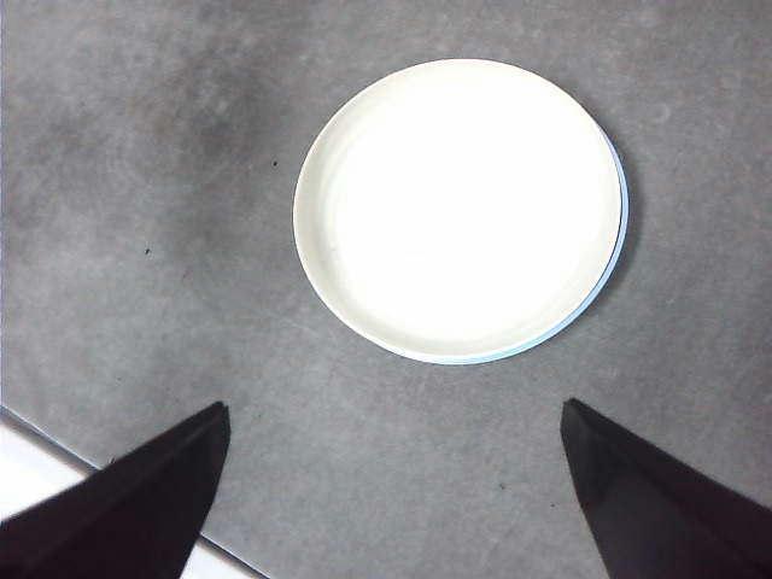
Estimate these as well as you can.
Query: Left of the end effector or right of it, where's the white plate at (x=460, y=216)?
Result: right
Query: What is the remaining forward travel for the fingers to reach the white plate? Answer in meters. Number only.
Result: 0.26
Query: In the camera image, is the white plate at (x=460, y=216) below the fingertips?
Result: no
